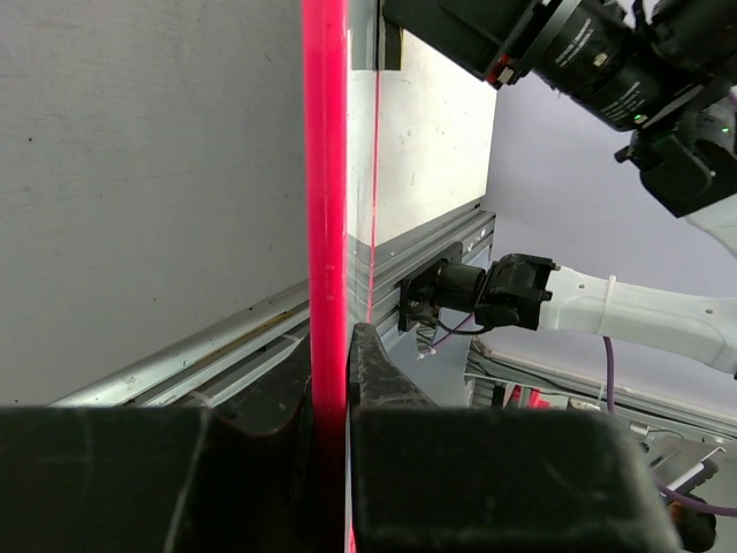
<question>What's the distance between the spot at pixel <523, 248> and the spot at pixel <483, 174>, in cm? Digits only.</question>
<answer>18.1</answer>
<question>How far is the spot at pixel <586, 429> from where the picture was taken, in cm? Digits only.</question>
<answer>3.2</answer>
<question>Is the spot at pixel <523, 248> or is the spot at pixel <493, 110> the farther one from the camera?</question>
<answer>spot at pixel <523, 248></answer>
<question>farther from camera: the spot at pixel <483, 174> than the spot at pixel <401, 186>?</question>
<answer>yes</answer>
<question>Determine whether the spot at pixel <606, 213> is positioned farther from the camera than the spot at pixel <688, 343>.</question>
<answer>yes</answer>
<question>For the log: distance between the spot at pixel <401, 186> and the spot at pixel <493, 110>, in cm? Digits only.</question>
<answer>32.9</answer>
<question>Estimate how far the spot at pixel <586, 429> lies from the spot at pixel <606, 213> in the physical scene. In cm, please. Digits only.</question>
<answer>82.1</answer>
